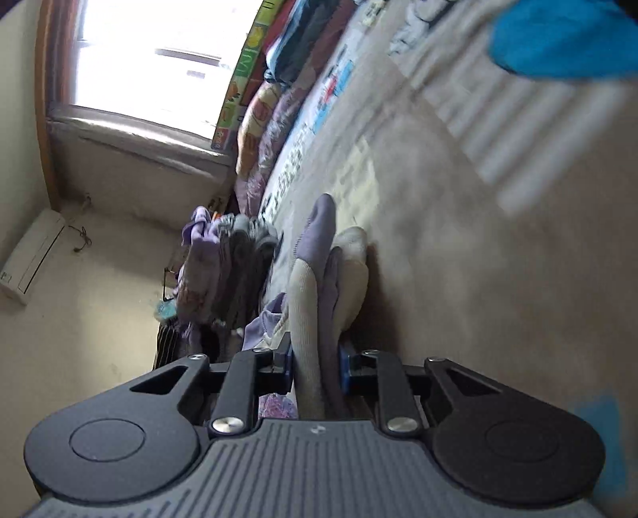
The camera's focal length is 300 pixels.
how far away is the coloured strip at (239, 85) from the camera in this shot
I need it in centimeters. 139.5
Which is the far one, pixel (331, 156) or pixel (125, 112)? pixel (125, 112)
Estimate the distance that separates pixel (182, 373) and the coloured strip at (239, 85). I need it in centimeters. 172.9
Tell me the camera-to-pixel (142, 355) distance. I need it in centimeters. 171.6
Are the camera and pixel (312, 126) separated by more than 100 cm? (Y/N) N.
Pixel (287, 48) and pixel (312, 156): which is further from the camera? pixel (287, 48)
